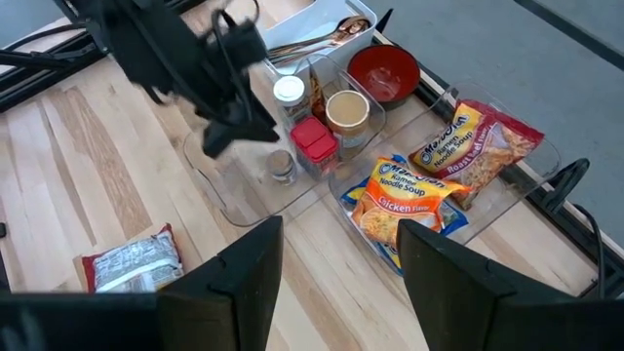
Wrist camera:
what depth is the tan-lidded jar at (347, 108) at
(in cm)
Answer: 42.8 cm
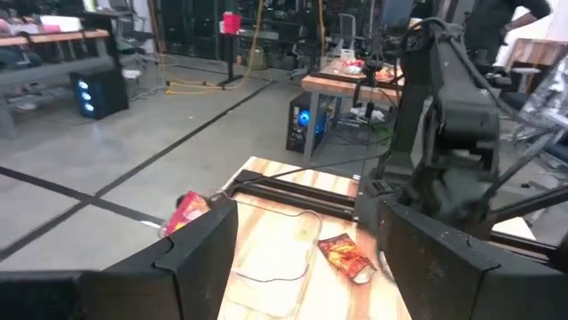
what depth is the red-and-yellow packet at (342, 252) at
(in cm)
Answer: 59.5 cm
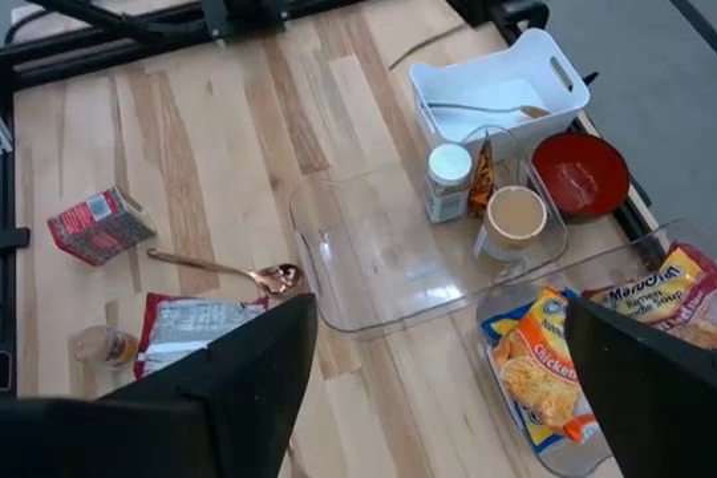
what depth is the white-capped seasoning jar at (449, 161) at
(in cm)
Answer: 45.3 cm
